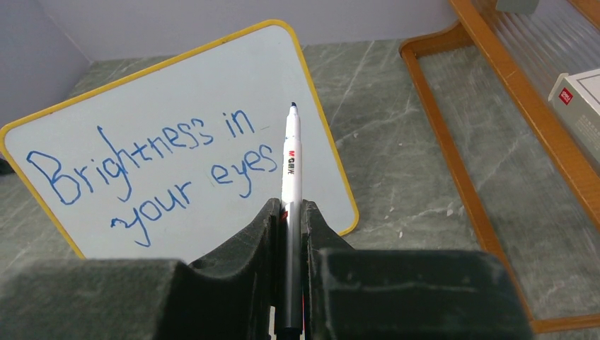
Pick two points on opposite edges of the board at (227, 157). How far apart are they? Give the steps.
Physical size ~ 34.9 cm
Opposite edges: (57, 225), (325, 119)
Size in the image = sqrt((325 - 57)**2 + (225 - 119)**2) = 288 px
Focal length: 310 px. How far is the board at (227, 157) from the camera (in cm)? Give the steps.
Distance = focal length * physical size / size in the image = 310 * 34.9 / 288 = 37.6 cm
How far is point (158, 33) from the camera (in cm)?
75.2
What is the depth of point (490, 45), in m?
0.360
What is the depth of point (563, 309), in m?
0.338
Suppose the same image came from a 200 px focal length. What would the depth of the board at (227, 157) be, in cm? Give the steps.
Distance = focal length * physical size / size in the image = 200 * 34.9 / 288 = 24.2 cm
